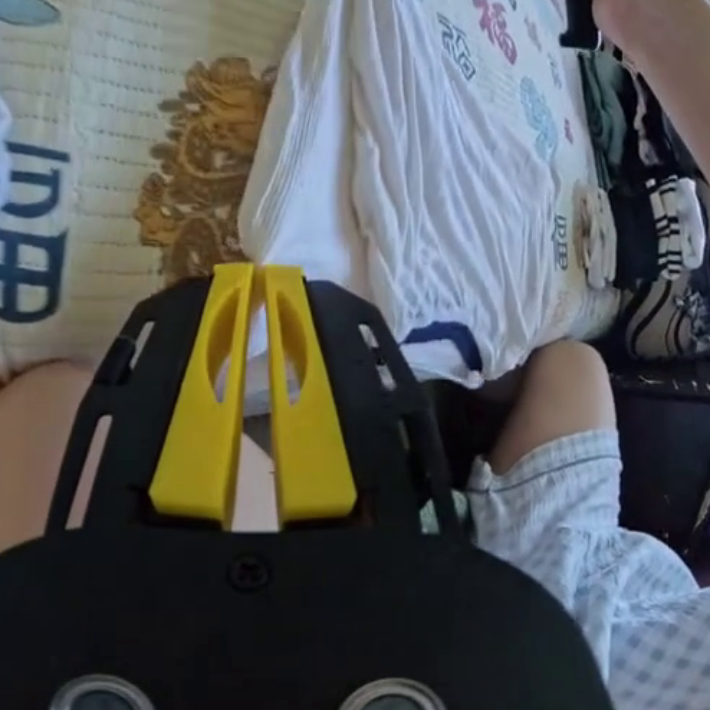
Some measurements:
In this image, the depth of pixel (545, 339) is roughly 57.7 cm.
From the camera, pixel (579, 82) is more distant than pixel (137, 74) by 53.9 cm.
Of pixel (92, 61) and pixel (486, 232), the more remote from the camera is pixel (486, 232).
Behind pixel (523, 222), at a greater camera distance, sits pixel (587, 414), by 11.0 cm.
